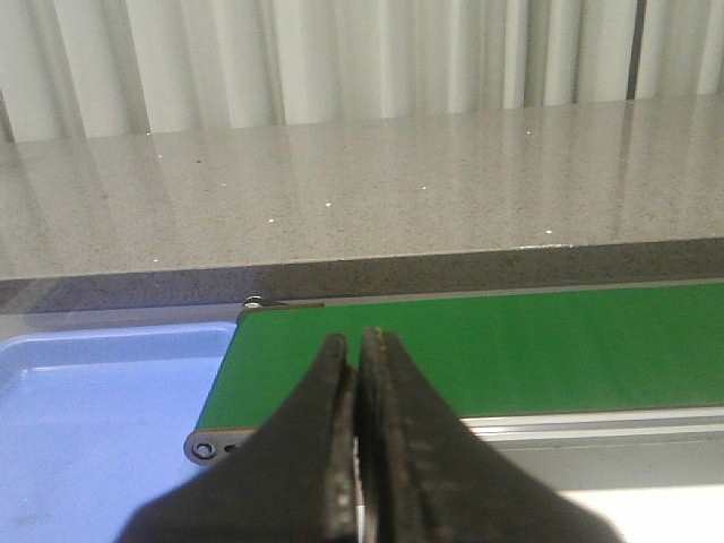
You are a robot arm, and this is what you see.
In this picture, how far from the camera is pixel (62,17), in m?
Approx. 1.050 m.
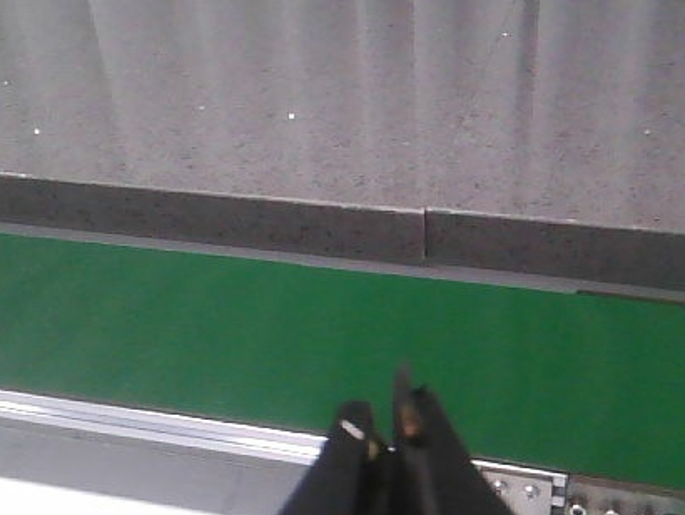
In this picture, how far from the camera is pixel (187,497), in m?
Approx. 0.471 m.
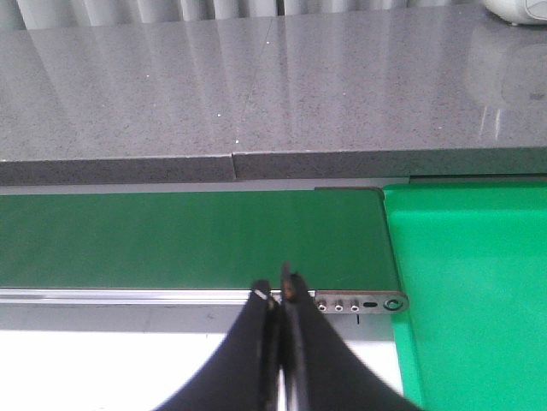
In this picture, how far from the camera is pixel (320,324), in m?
Approx. 0.087 m.
